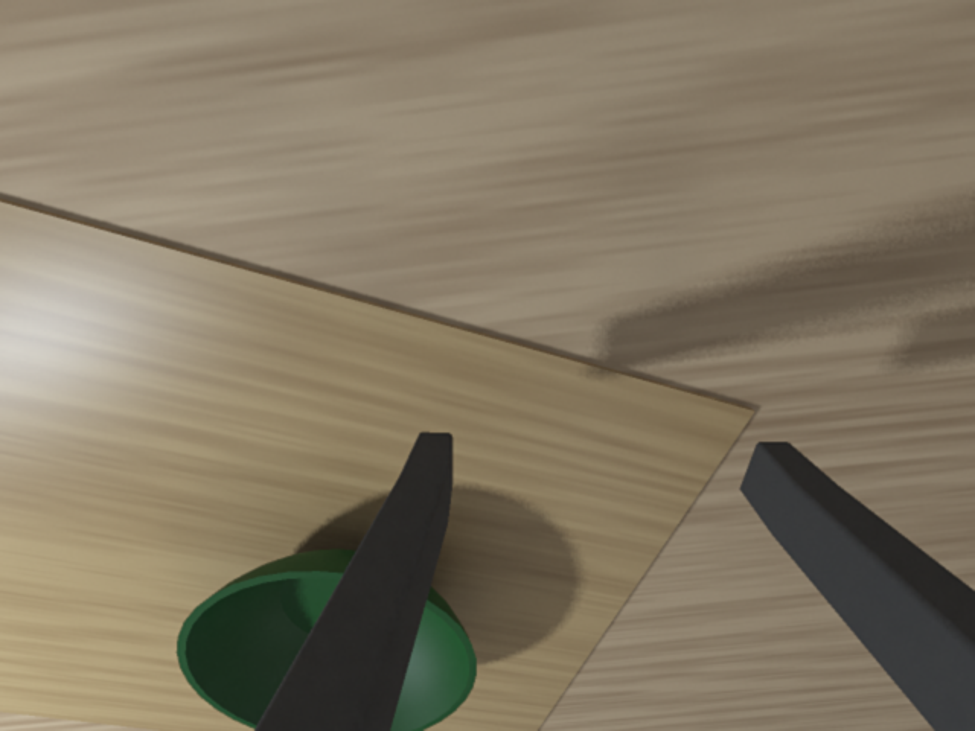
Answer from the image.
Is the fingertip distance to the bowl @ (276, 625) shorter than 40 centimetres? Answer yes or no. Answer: Yes
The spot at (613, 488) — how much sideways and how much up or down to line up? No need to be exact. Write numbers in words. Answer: Right two centimetres and down four centimetres
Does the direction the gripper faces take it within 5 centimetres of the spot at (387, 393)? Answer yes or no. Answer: No
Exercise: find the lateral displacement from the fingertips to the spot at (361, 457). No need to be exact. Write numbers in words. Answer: Left eight centimetres
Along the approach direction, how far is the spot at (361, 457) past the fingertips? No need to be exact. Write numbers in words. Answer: Three centimetres
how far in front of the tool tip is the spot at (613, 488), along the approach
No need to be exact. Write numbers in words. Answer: Four centimetres
